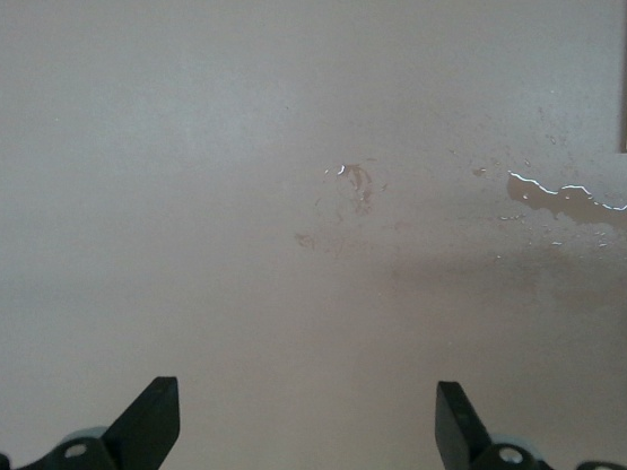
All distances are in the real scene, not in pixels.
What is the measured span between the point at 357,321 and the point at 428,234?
0.500ft

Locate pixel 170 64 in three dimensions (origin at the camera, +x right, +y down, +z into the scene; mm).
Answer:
(-179, -213, 557)

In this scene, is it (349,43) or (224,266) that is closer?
(349,43)

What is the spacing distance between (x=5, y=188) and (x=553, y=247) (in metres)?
0.733

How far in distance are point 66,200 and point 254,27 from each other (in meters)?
0.339

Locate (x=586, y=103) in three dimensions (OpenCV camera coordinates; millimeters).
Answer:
(335, -162, 518)

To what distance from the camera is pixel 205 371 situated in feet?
2.069

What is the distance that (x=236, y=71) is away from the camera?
55.1 cm

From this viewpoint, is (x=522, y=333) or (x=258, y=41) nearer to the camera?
(x=258, y=41)

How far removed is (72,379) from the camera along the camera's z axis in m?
0.651

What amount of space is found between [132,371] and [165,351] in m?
0.060

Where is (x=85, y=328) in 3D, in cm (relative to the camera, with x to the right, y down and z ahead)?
(-32.4, 13.3, 63.5)

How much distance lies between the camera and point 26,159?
597 mm

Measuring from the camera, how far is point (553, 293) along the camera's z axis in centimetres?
56.3

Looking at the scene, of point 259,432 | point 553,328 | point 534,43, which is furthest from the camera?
point 259,432

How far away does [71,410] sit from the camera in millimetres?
661

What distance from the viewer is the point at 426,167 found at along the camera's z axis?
551 millimetres

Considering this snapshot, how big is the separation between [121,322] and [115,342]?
0.108 ft

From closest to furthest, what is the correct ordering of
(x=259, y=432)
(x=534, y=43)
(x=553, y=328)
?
(x=534, y=43)
(x=553, y=328)
(x=259, y=432)

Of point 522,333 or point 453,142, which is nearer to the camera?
point 453,142

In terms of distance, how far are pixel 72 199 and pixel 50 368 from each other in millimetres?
256

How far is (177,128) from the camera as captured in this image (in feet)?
1.873

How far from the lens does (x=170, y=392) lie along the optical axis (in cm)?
15.2
